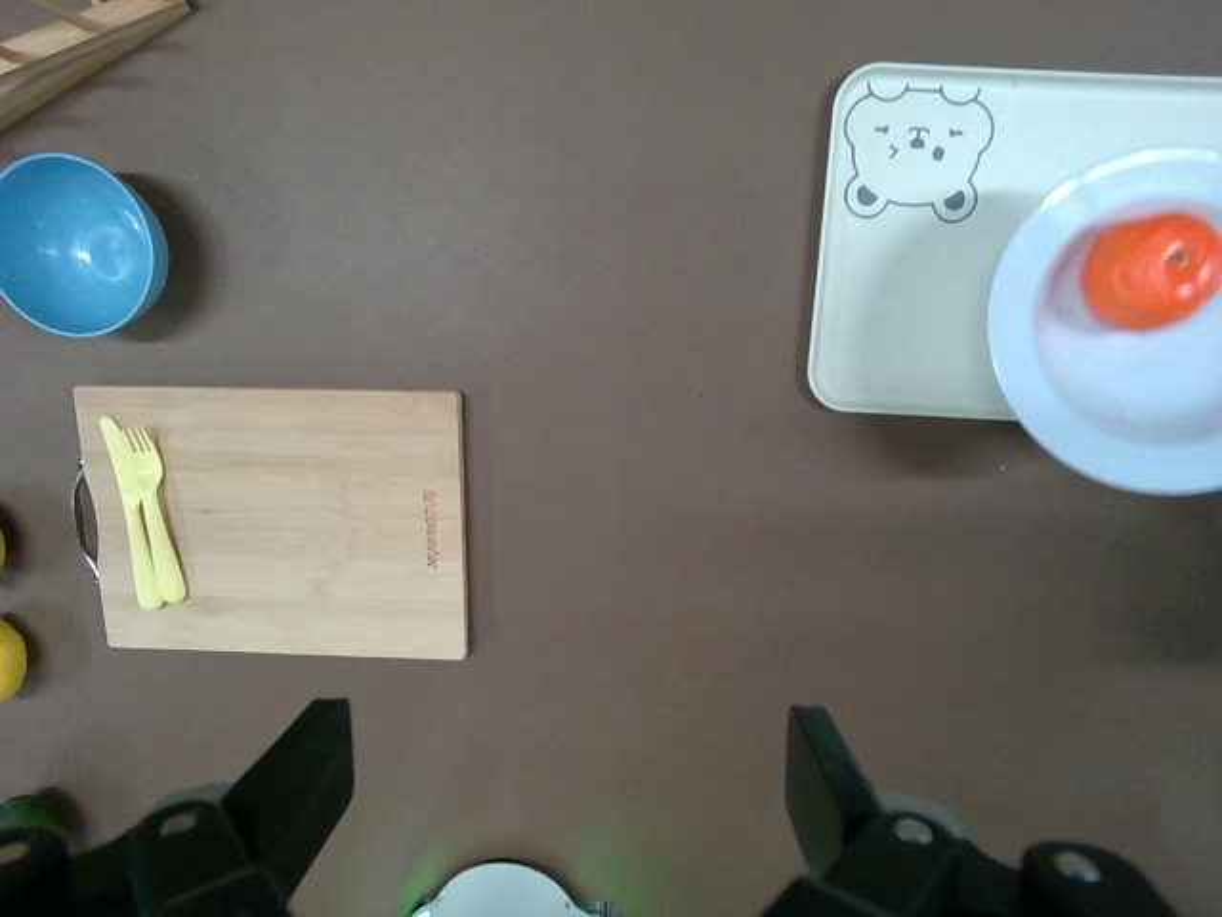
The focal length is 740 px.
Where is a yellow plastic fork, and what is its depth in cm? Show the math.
Pixel: (149, 469)
Opposite edges: (139, 427), (177, 603)
Apparent span = sqrt((177 - 139)**2 + (603 - 427)**2) = 180 px
Physical span ~ 15.7 cm
Distance from the camera = focal length * physical span / apparent span = 740 * 15.7 / 180 = 64.5 cm
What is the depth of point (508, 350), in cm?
61.7
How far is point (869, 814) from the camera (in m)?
0.115
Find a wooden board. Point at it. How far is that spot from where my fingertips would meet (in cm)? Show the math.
Where the fingertips would meet: at (570, 746), depth ~ 16.4 cm
Wooden board: at (312, 505), depth ~ 63.5 cm
Ahead = object depth - fingertip depth = 63.5 - 16.4 = 47.1 cm
Right of the fingertips ~ -25.2 cm
Down from the fingertips ~ -2.9 cm
Straight-line distance = sqrt(ahead**2 + right**2 + down**2) = sqrt(47.1**2 + (-25.2)**2 + (-2.9)**2) = 53.5 cm
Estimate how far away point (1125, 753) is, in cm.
67.1
